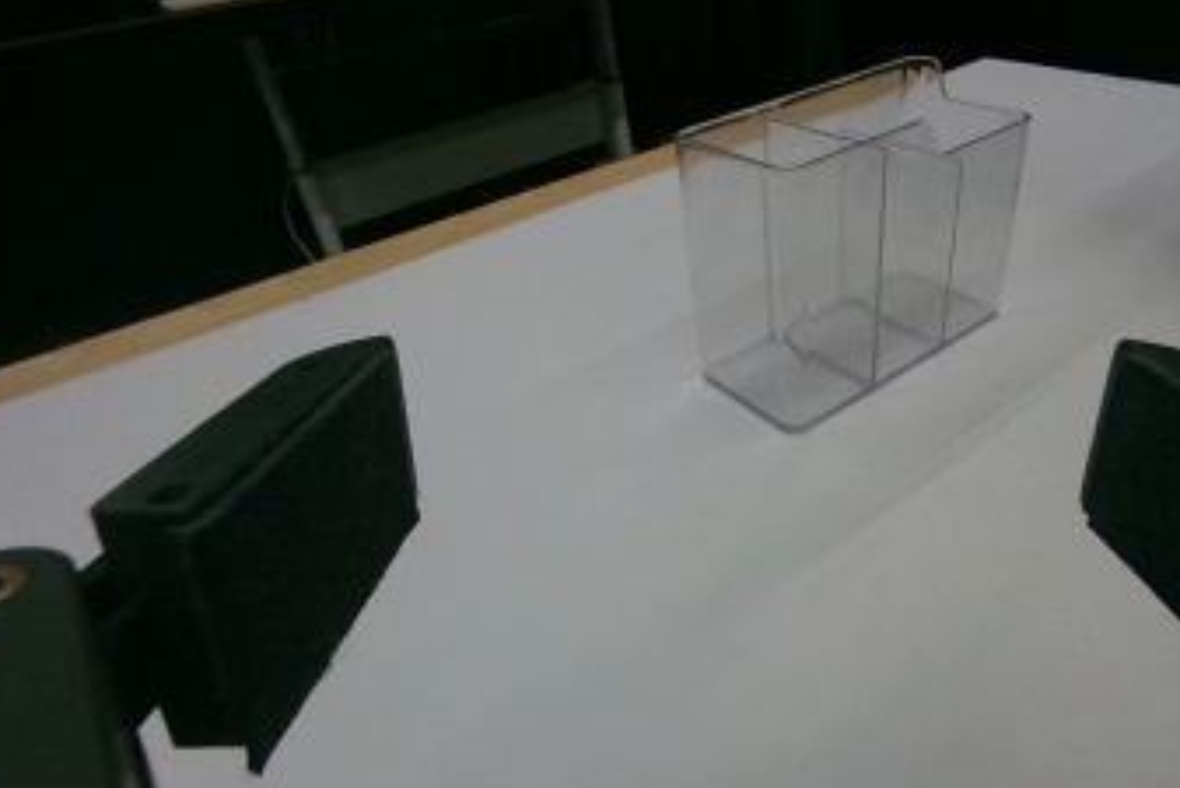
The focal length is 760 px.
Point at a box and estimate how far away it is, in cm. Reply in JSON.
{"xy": [859, 232], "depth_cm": 25.6}
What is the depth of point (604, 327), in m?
0.370
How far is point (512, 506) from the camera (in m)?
0.273
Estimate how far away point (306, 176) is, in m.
1.565
